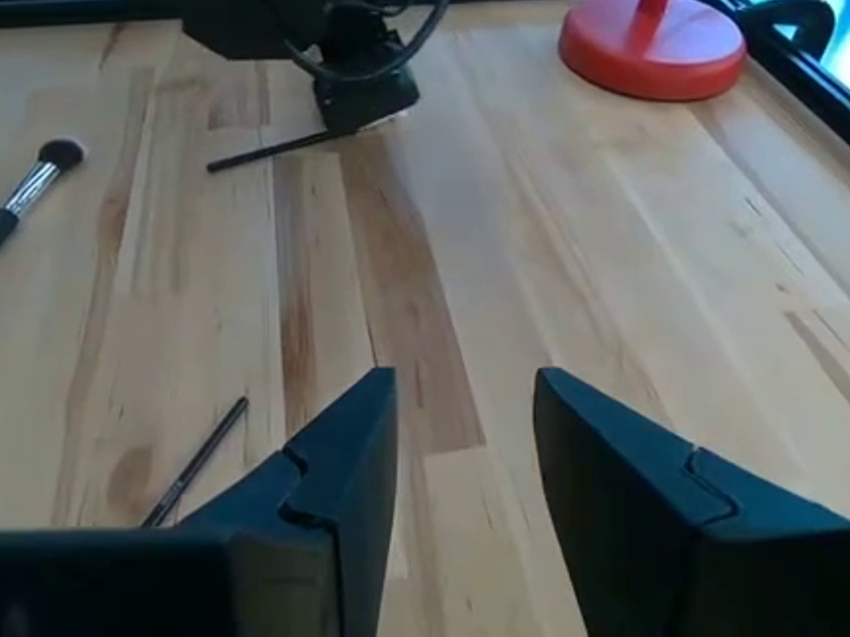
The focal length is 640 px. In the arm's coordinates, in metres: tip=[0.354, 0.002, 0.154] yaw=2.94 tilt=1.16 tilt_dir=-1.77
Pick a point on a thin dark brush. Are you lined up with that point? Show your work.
Thin dark brush: at (289, 143)
Where the gripper would land if lowered vertically: below the picture
Error right in the picture ≈ -0.099 m
Error up in the picture ≈ 0.313 m
Picture right, in the arm's axes = (cos(yaw), sin(yaw)) = (cos(2.94), sin(2.94)) = (-0.980, 0.200)
Picture up, in the arm's axes = (-sin(yaw), cos(yaw)) = (-0.200, -0.980)
Move = error right × picture right + error up × picture up = -0.099 × (-0.980, 0.200) + 0.313 × (-0.200, -0.980) = (0.034, -0.327) m
Goal = tip + move = (0.354, 0.002) + (0.034, -0.327) = (0.388, -0.325) m
Distance to move = √(0.034² + (-0.327)²) = 0.329 m
Lined up (within 0.02 m)? 0.329 ≥ 0.02, so no
